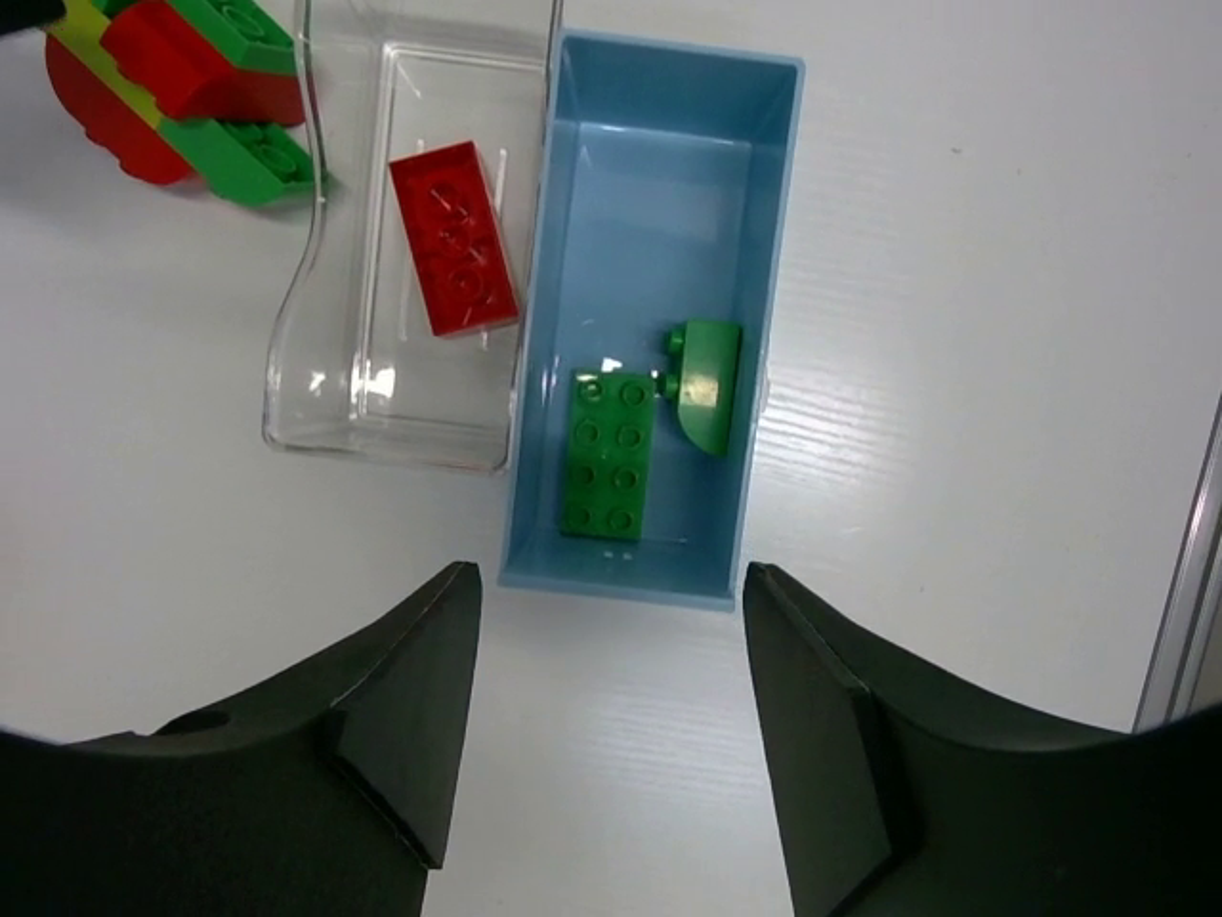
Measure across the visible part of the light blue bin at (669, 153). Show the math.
Physical size ~ 16.4 cm
Edge pixels: (616, 596), (681, 46)
Size in the image = sqrt((681 - 616)**2 + (596 - 46)**2) = 554 px
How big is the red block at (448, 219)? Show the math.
Physical size ~ 6.6 cm
Edge pixels: (431, 151), (478, 330)
Size in the image = sqrt((478 - 431)**2 + (330 - 151)**2) = 185 px
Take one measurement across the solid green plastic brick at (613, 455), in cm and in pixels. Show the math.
Physical size ~ 3.1 cm
Edge pixels: (568, 452), (648, 458)
Size in the image = sqrt((648 - 568)**2 + (458 - 452)**2) = 80 px
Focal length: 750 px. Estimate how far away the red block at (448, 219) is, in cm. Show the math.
Distance = focal length * physical size / size in the image = 750 * 6.6 / 185 = 26.8 cm
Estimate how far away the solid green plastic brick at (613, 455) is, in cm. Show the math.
Distance = focal length * physical size / size in the image = 750 * 3.1 / 80 = 29.1 cm
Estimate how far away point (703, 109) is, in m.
0.26
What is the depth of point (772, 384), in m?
0.30
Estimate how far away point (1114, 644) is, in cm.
31.0
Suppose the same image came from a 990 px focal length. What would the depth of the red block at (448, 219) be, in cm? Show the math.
Distance = focal length * physical size / size in the image = 990 * 6.6 / 185 = 35.3 cm
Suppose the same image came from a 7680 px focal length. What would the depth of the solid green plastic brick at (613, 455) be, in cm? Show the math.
Distance = focal length * physical size / size in the image = 7680 * 3.1 / 80 = 297.6 cm
